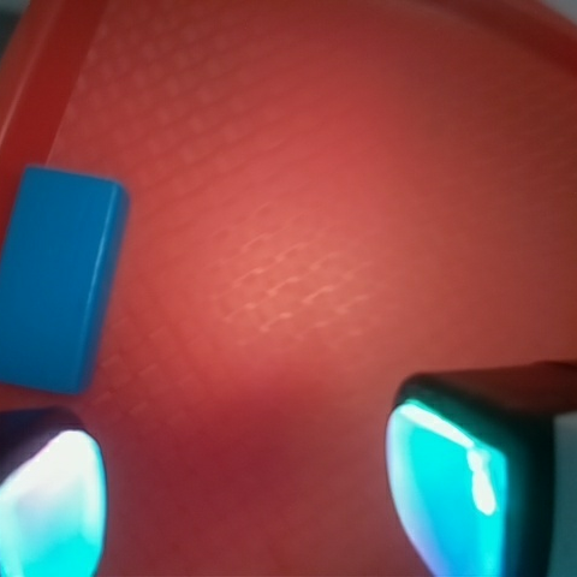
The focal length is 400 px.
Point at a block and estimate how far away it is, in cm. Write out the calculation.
Position in the image: (52, 279)
Opposite edges: (28, 388), (76, 173)
Size in pixels = √((76 − 28)² + (388 − 173)²) = 220 px
Real size ≈ 5.8 cm
Depth = focal length × real size ÷ size in pixels = 400 × 5.8 ÷ 220 = 10.5 cm
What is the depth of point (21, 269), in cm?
10.2
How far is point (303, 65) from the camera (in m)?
0.133
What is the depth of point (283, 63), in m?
0.132
